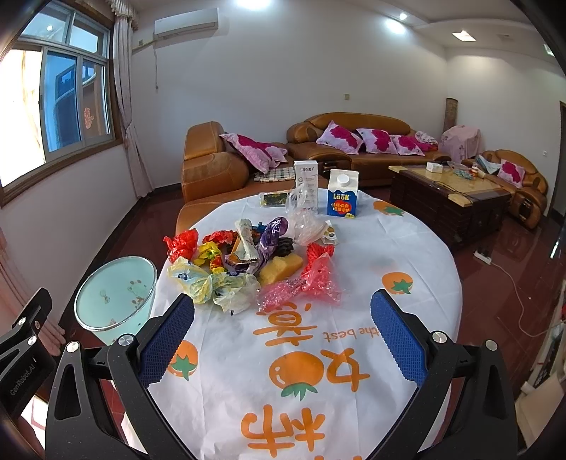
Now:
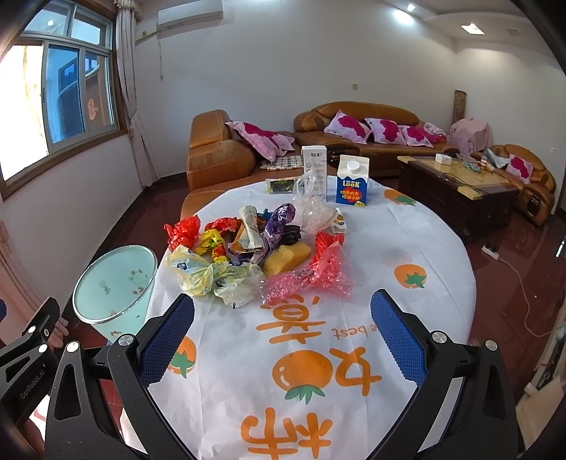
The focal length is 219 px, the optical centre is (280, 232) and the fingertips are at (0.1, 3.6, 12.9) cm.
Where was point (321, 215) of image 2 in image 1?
[312, 228]
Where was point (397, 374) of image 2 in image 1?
[390, 373]
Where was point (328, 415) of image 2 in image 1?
[321, 410]
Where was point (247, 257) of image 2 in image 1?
[243, 267]
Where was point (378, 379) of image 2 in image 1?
[366, 376]
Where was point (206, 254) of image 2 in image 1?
[204, 265]
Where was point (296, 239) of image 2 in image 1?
[289, 250]
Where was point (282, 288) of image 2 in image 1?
[276, 296]
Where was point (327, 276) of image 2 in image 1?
[318, 284]
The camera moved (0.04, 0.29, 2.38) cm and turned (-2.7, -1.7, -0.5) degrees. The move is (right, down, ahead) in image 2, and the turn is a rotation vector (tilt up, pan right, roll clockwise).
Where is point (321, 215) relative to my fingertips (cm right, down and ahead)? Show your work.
In image 1: (312, 228)
Lens distortion: small
With the camera's turn undone = (312, 228) rotated by (2.7, 1.7, 0.5) degrees = (319, 218)
Disparity in y = 218 - 215 = 3 px, too small to triangulate
Depth: about 32.0 cm
Right of the camera: about 6.2 cm
Down from the camera: about -2.5 cm
Offset = (right, down, depth) - fingertips = (6.2, -2.5, 32.0) - (0.1, 3.6, 12.9) = (6.1, -6.1, 19.1) cm
Between the fingers? no
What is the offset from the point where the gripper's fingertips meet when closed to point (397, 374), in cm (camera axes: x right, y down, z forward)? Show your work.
In image 1: (390, 373)
Lens distortion: too large to triangulate
Depth: about 15.8 cm
Right of the camera: about 11.6 cm
Down from the camera: about 14.0 cm
Offset = (right, down, depth) - fingertips = (11.6, 14.0, 15.8) - (0.1, 3.6, 12.9) = (11.5, 10.4, 2.9) cm
Between the fingers? no
